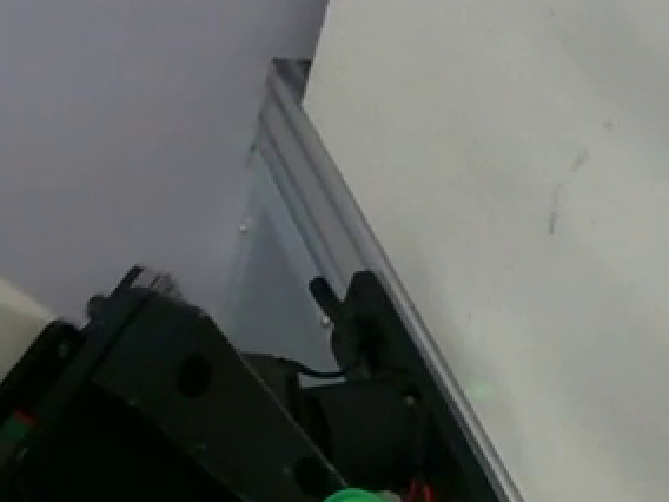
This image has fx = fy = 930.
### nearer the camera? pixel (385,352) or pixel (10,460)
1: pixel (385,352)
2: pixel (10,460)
2

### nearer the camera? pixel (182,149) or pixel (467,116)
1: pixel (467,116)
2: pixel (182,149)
1

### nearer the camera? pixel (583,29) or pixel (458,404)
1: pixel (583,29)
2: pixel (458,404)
1

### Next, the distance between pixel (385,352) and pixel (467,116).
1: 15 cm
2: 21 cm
1

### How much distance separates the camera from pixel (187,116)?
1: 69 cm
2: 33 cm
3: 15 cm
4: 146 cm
1

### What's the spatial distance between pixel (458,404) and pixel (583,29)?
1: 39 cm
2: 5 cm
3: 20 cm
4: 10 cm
3

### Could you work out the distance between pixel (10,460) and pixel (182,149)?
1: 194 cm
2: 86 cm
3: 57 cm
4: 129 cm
3

